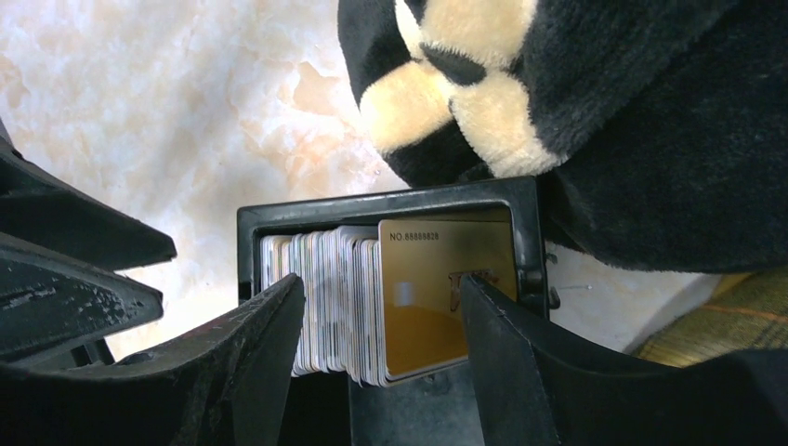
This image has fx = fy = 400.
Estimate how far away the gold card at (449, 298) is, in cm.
15.3
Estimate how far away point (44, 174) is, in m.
0.192
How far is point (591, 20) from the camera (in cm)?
8.7
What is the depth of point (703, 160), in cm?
9.9
